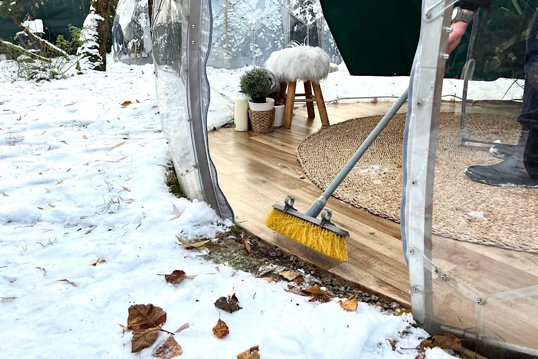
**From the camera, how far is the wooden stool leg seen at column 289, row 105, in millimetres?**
3685 millimetres

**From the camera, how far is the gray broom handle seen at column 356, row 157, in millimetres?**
2247 millimetres

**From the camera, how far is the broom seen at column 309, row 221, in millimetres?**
2202 millimetres

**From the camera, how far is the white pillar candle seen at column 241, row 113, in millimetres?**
3620 millimetres

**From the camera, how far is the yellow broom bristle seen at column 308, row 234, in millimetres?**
2171 millimetres

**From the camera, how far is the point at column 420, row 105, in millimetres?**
1704 millimetres

